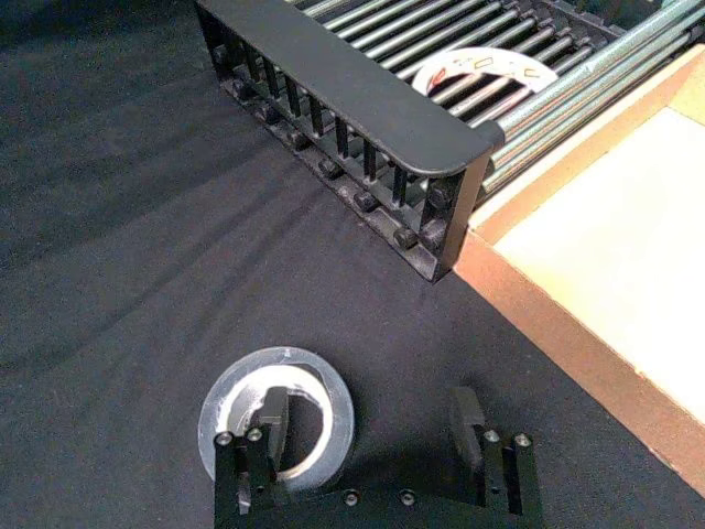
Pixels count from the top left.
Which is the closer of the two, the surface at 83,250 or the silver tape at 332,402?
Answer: the silver tape at 332,402
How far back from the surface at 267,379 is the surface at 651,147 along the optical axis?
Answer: approx. 8.5 cm
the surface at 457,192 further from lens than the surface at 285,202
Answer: nope
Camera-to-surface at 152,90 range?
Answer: approx. 31.1 cm
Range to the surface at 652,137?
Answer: approx. 26.6 cm
